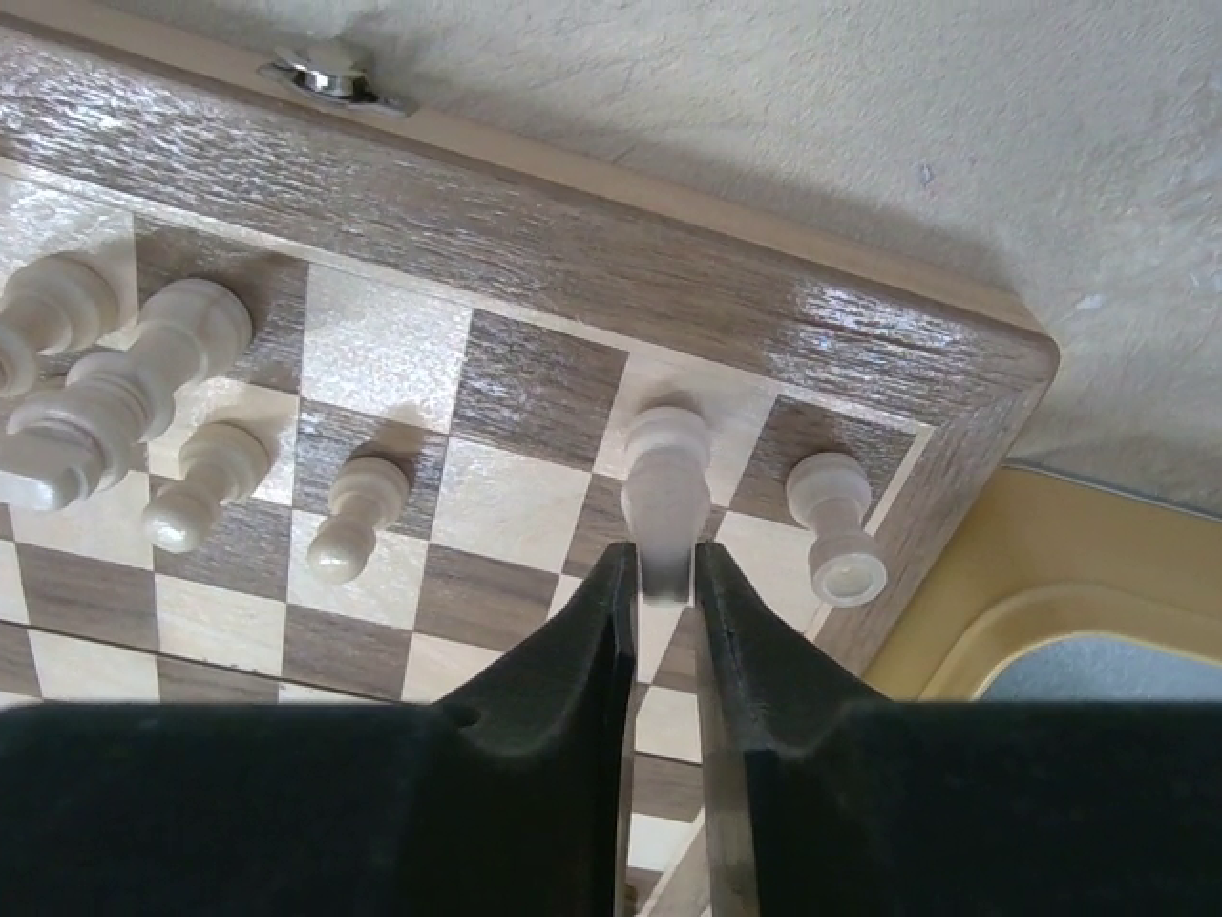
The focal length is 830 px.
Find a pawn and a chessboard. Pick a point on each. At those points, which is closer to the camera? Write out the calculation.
Pawn: at (222, 453), depth: about 16.6 cm
Chessboard: at (20, 606), depth: about 20.1 cm
Compare the depths: 16.6 < 20.1
Closer to the camera: pawn
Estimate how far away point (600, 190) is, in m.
0.148
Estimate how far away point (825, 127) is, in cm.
16.0
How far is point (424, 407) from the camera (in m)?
0.168
